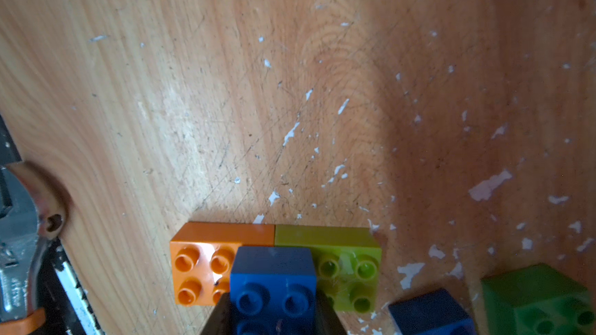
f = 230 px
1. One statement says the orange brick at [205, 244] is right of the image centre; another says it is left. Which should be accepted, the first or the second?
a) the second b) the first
a)
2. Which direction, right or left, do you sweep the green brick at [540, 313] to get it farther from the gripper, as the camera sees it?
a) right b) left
a)
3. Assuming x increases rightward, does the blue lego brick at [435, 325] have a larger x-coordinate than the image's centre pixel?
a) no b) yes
b)
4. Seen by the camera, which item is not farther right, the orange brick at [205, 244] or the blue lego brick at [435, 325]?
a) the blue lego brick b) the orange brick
b)
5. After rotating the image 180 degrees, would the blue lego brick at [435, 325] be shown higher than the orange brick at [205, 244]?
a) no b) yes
b)
